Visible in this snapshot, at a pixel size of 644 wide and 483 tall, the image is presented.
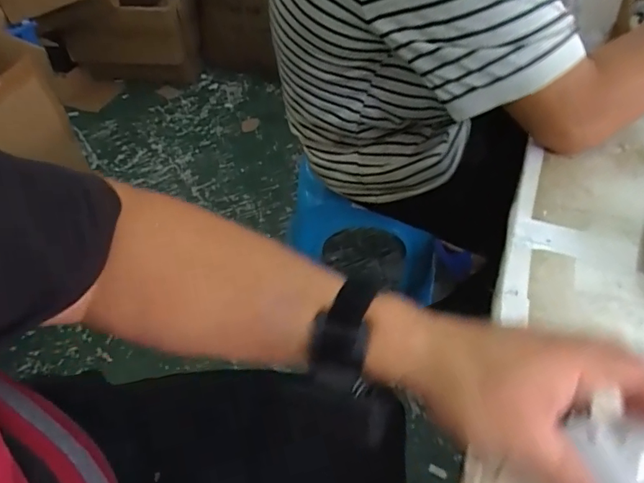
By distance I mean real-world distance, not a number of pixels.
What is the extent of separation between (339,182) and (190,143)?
3.754 ft

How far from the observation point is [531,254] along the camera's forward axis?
1.497ft

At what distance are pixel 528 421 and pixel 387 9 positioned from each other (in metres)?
0.433

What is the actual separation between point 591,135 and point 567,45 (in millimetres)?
99

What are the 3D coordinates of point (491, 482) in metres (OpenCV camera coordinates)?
(0.109, 0.156, 0.320)

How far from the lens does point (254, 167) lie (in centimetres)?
170.7

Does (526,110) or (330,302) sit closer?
(330,302)

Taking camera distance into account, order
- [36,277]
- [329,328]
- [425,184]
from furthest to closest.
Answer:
1. [425,184]
2. [329,328]
3. [36,277]

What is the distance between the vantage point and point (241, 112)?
1967mm

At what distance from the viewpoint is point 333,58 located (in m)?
0.654

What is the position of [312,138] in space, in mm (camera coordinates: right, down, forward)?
(-17, -175, 827)

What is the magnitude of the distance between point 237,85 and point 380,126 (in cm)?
142.1

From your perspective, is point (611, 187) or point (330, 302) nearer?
point (330, 302)

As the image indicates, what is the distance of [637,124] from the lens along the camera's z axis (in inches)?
23.38

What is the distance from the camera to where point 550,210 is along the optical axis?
49.5 centimetres

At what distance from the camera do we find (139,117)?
1.873m

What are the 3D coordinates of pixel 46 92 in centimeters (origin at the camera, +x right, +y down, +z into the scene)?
(-59.5, -32.0, 103.7)

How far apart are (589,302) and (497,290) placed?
7.4 cm

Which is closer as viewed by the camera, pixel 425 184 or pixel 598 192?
pixel 598 192

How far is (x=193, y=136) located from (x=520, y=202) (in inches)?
61.75

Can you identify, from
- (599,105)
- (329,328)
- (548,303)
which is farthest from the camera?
(599,105)

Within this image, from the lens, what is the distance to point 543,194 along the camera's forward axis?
506 millimetres

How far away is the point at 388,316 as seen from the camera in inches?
11.91
